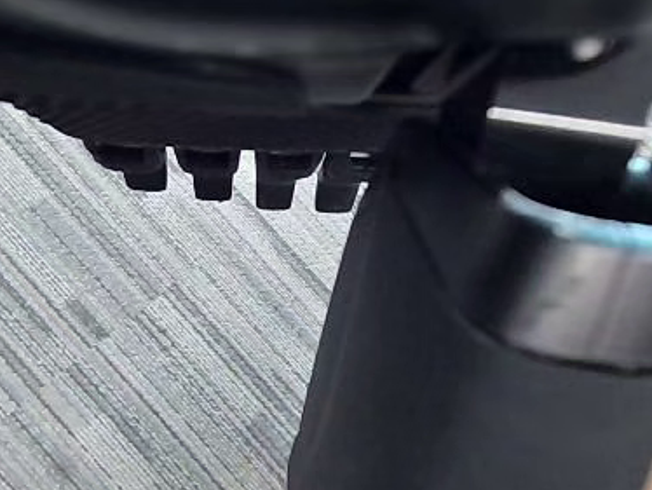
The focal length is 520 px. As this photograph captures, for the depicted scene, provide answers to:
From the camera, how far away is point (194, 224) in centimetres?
55.0

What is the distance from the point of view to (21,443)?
16.17 inches

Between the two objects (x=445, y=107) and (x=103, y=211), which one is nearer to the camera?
(x=445, y=107)

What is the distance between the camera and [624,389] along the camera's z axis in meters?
0.046

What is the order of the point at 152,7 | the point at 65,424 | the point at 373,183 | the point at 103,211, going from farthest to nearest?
the point at 103,211 → the point at 65,424 → the point at 373,183 → the point at 152,7

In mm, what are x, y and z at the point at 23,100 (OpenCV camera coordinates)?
(-37, -18, 59)

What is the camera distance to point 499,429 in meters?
0.048

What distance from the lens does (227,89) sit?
0.175 ft

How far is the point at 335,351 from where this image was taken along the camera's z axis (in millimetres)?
68

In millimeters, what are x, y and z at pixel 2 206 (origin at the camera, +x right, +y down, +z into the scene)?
(-311, -37, 466)

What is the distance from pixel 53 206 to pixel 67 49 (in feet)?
1.654

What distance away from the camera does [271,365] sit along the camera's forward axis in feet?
1.755

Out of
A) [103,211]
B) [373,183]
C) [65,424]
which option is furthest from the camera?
[103,211]

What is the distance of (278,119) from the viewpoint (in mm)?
70

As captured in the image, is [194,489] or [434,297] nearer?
[434,297]

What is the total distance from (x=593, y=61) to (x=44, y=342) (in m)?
0.494

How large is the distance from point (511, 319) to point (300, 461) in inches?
1.66

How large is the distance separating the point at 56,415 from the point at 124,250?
0.167 meters

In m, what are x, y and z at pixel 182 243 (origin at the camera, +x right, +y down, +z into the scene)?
(-0.153, -0.001, 0.537)

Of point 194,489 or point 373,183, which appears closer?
point 373,183

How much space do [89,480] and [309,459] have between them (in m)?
0.444

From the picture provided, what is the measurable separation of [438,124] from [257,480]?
0.498m

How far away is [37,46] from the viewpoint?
0.048m
